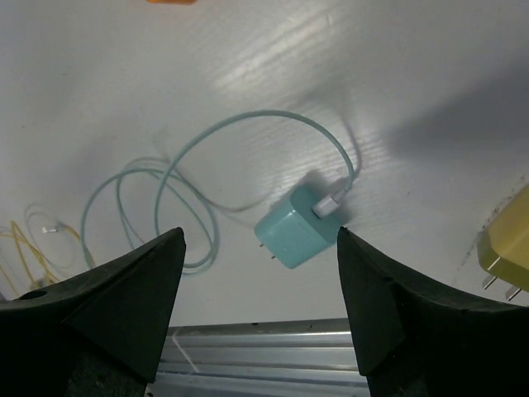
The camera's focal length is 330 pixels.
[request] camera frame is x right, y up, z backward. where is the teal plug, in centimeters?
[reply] (1.4, -2.2, -20.6)
